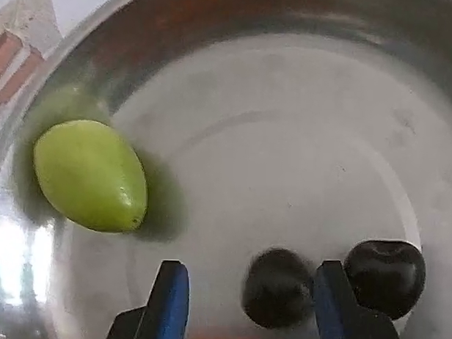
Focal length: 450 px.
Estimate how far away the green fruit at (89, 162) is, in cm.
16.7
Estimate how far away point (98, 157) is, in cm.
15.4
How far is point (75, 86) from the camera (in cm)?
17.8
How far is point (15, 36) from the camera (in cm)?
23.0
